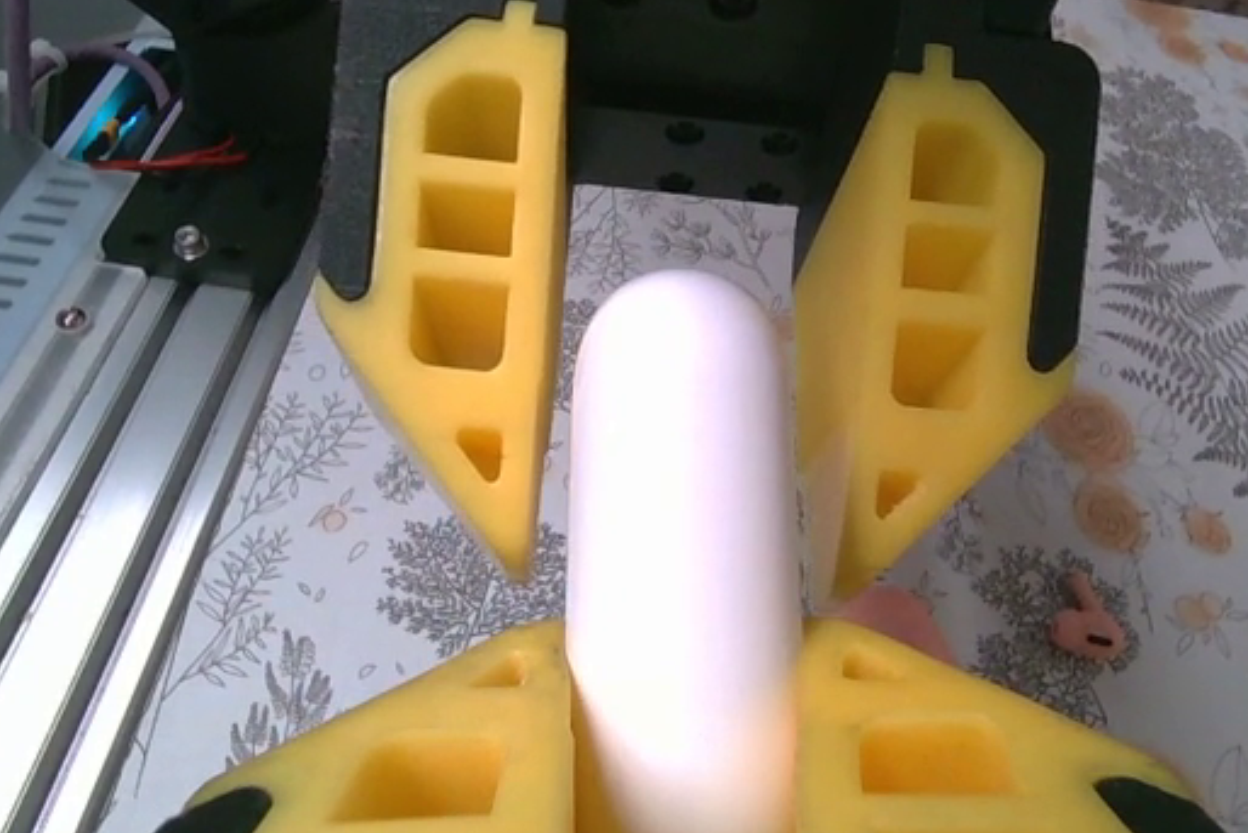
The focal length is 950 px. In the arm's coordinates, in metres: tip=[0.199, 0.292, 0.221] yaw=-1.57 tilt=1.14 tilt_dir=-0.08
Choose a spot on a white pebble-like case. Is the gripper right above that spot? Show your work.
White pebble-like case: pixel (685, 605)
Spot straight below the gripper: (679, 676)
Gap right in the image ≈ -0.003 m
Gap up in the image ≈ -0.001 m
Image right, in the arm's axes = (cos(yaw), sin(yaw)) = (cos(-1.57), sin(-1.57)) = (0.001, -1.000)
Image up, in the arm's axes = (-sin(yaw), cos(yaw)) = (1.000, 0.001)
Move = gap right · image right + gap up · image up = -0.003 · (0.001, -1.000) + (-0.001) · (1.000, 0.001) = (-0.001, 0.003) m
Target = tip + move = (0.199, 0.292) + (-0.001, 0.003) = (0.198, 0.295) m
Distance to move = √((-0.001)² + 0.003²) = 0.003 m
Lined up (within 0.02 m)? 0.003 < 0.02, so yes
